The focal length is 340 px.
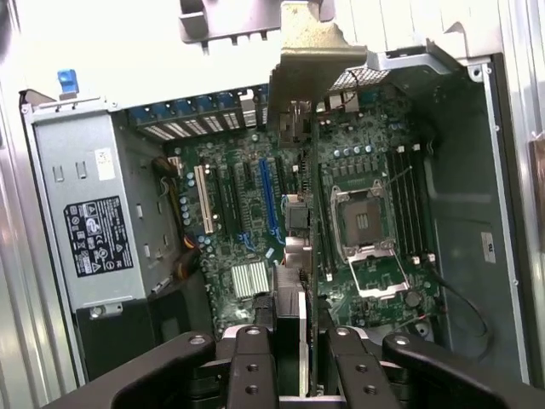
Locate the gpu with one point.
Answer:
(296,280)

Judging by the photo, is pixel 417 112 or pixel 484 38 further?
pixel 417 112

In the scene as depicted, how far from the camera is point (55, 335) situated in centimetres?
45.8

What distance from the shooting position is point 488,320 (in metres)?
0.349

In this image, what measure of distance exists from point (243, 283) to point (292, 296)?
31.4 centimetres

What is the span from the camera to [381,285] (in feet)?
1.459

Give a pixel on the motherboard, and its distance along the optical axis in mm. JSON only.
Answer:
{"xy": [358, 162], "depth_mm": 436}

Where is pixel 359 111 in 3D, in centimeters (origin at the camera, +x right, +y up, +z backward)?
(11.4, 12.6, -43.3)

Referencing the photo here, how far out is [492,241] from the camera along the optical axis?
0.322m

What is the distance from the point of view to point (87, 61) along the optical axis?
1.452 feet

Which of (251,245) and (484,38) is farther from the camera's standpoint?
(251,245)

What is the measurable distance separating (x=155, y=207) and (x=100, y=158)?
9.2cm

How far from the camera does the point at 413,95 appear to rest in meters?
0.379

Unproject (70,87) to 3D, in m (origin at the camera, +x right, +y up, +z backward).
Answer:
(-0.176, 0.106, -0.289)

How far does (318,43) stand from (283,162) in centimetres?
34.0

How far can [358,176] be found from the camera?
0.437 m

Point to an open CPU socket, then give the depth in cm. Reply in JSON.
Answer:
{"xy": [362, 217], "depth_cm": 43.8}

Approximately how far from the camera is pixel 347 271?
442 mm

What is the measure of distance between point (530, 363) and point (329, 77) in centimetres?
35.1

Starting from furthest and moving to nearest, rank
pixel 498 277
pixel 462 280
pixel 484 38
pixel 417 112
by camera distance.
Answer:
pixel 417 112, pixel 462 280, pixel 498 277, pixel 484 38
